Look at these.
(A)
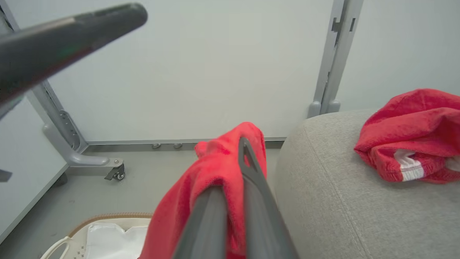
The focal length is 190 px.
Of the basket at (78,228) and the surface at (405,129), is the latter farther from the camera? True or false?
false
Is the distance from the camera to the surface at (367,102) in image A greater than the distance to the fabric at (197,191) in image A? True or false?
true
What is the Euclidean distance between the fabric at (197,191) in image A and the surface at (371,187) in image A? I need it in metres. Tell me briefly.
About 0.272 meters, straight-line.
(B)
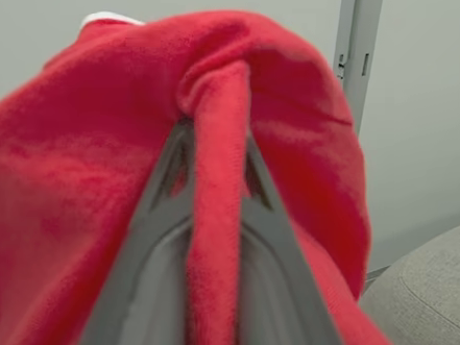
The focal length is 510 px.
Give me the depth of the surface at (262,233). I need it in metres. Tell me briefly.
The surface at (262,233) sits about 0.078 meters away.
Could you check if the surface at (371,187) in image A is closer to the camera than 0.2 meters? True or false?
false
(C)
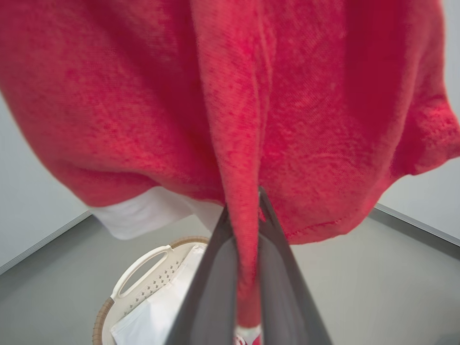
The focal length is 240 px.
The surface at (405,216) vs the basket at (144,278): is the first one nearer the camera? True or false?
false
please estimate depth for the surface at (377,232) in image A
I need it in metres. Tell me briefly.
About 0.211 meters from the camera.
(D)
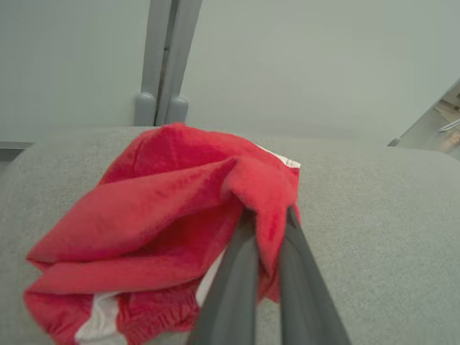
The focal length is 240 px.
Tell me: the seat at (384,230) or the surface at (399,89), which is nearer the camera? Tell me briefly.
That would be the seat at (384,230).
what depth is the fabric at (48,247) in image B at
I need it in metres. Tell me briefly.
About 0.097 meters from the camera.
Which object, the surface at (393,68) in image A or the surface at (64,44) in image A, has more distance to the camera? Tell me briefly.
That would be the surface at (393,68) in image A.
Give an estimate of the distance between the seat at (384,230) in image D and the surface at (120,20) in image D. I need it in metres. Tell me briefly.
Around 0.517 meters.
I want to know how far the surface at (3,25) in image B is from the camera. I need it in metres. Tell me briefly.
Estimated at 0.463 meters.
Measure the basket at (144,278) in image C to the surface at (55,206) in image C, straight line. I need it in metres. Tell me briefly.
About 0.275 meters apart.
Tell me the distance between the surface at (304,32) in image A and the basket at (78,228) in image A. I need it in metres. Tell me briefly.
Around 0.772 meters.
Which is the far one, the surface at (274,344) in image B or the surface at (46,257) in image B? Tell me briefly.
The surface at (46,257) in image B.
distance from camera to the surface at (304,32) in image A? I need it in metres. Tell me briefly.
It's roughly 0.549 meters from the lens.
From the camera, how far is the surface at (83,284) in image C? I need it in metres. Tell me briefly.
0.533 meters from the camera.
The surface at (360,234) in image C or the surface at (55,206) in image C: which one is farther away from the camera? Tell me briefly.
The surface at (360,234) in image C is further.
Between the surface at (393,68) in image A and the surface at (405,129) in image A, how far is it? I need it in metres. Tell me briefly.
That's roughly 0.526 meters.
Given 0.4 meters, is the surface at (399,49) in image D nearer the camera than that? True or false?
false
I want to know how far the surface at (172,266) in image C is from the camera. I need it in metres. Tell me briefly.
Approximately 0.454 meters.
